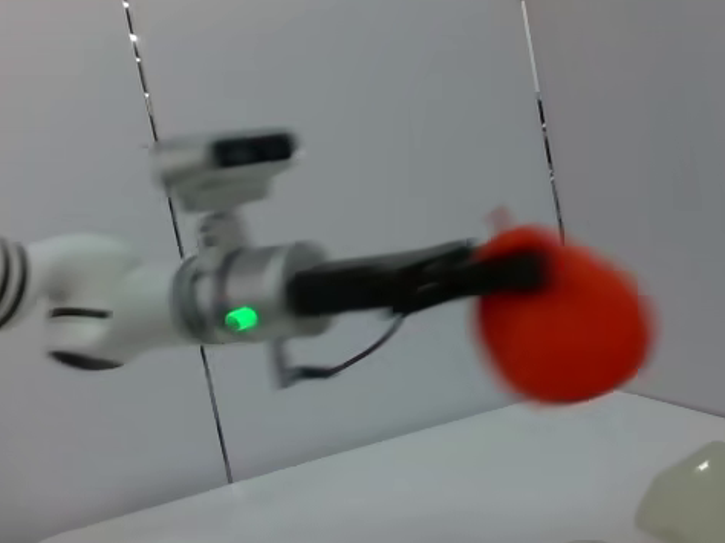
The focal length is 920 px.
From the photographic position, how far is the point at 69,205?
2.797 feet

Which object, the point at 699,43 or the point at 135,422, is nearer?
the point at 699,43

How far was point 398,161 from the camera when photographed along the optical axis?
933 mm

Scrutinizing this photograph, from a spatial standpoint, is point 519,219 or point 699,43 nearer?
point 699,43

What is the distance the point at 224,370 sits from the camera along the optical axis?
2.981ft

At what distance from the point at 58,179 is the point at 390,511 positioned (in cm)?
42.1

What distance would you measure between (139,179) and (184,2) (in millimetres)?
170

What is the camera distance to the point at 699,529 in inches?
21.08

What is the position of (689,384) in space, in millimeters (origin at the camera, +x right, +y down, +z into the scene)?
(298, 104, 854)

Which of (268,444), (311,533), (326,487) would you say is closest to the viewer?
(311,533)

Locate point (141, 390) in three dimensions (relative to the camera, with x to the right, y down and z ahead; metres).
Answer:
(-0.212, 0.114, 0.887)

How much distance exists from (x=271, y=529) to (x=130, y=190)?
340 mm

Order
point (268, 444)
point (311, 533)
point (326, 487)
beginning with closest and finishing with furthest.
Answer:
point (311, 533)
point (326, 487)
point (268, 444)

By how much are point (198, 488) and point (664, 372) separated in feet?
1.521

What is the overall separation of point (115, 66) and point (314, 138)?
19.6 centimetres

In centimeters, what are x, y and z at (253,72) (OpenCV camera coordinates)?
(-10.5, -19.1, 88.7)

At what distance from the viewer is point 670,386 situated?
0.880 metres

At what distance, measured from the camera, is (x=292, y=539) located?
721mm

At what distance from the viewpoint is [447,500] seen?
2.430 ft

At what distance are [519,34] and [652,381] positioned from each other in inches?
14.73

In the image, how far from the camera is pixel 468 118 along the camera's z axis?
94.9 cm

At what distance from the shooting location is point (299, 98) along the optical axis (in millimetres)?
901
